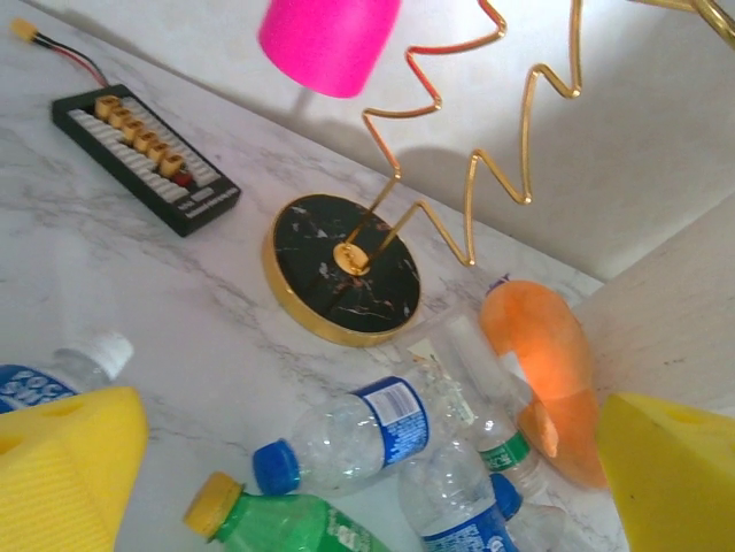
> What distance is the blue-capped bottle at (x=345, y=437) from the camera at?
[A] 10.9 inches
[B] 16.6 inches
[A]
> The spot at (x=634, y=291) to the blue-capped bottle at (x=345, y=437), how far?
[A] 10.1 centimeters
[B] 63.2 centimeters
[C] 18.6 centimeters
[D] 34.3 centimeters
[D]
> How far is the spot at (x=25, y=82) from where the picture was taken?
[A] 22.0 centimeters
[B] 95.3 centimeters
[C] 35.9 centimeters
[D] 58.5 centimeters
[C]
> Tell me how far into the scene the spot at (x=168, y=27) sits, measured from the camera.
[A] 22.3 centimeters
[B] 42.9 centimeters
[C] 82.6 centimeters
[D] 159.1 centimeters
[B]
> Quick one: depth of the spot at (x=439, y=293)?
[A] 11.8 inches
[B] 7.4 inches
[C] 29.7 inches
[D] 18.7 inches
[D]
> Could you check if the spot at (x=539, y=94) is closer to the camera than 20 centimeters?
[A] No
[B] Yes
[A]
